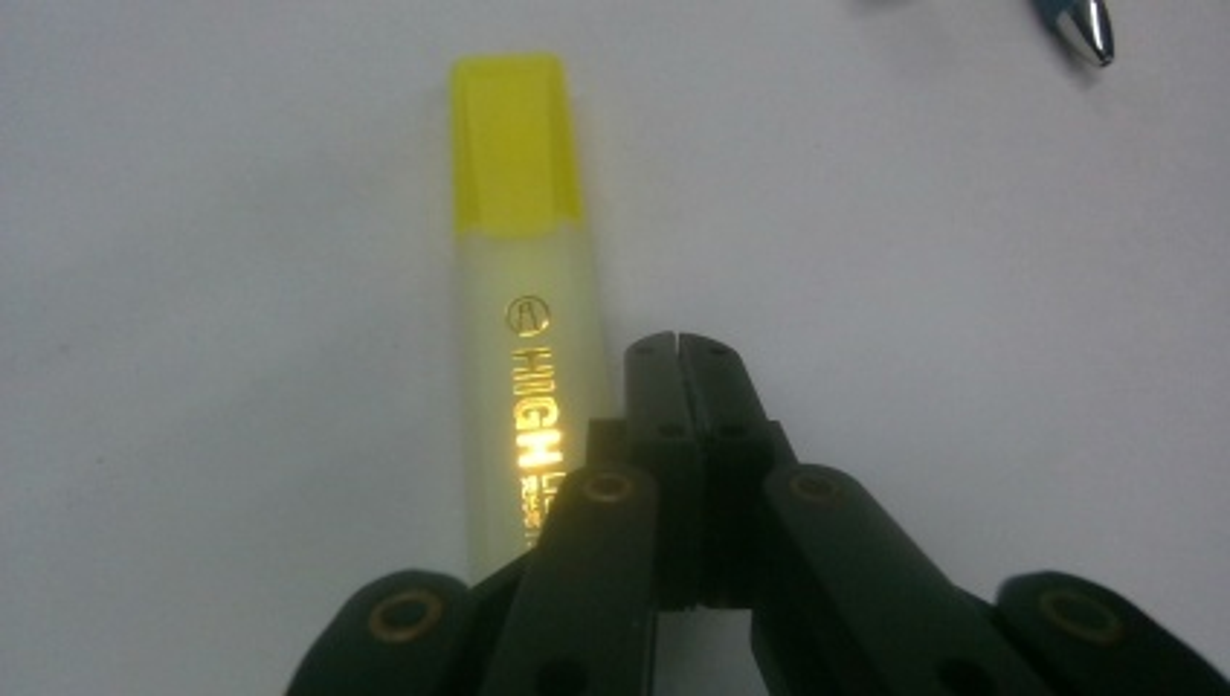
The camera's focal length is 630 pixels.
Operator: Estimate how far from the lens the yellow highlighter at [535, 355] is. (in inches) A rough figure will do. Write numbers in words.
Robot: four inches
